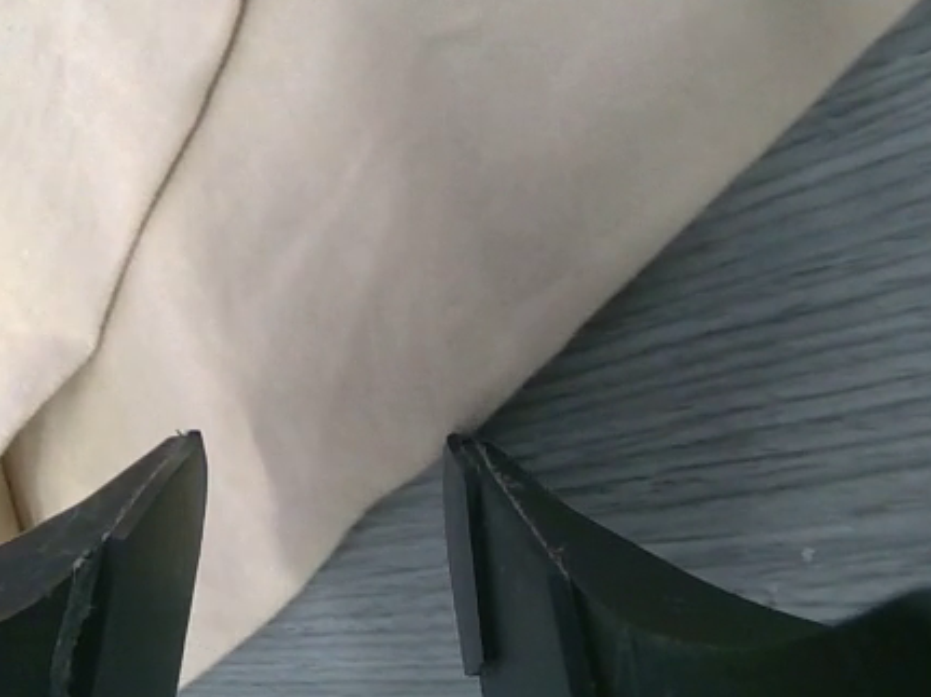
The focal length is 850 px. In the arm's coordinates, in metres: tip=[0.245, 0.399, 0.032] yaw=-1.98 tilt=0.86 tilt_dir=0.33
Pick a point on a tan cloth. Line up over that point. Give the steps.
Tan cloth: pixel (268, 158)
Going straight down, the gripper lands at: (385, 441)
Offset right in the image ≈ -0.026 m
Offset up in the image ≈ 0.053 m
Image right, in the arm's axes = (cos(yaw), sin(yaw)) = (cos(-1.98), sin(-1.98)) = (-0.398, -0.917)
Image up, in the arm's axes = (-sin(yaw), cos(yaw)) = (0.917, -0.398)
Move = offset right × image right + offset up × image up = -0.026 × (-0.398, -0.917) + 0.053 × (0.917, -0.398) = (0.059, 0.003) m
Goal = tip + move = (0.245, 0.399) + (0.059, 0.003) = (0.304, 0.402) m
Distance to move = √(0.059² + 0.003²) = 0.059 m
Lined up to begin with (within 0.02 m)? 0.059 ≥ 0.02, so no
